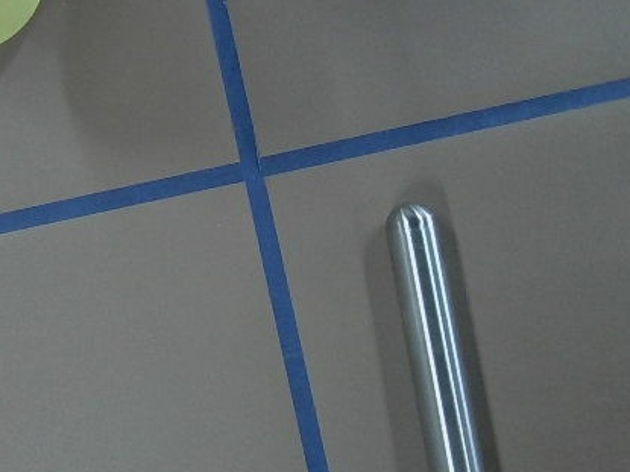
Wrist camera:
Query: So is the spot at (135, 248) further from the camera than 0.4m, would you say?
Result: No
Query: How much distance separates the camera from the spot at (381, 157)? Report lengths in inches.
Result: Looks like 13.9in.
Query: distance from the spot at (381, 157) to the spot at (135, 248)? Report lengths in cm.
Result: Somewhere around 12.9cm.
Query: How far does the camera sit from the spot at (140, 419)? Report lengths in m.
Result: The spot at (140, 419) sits about 0.337m away.
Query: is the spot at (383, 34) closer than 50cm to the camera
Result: Yes
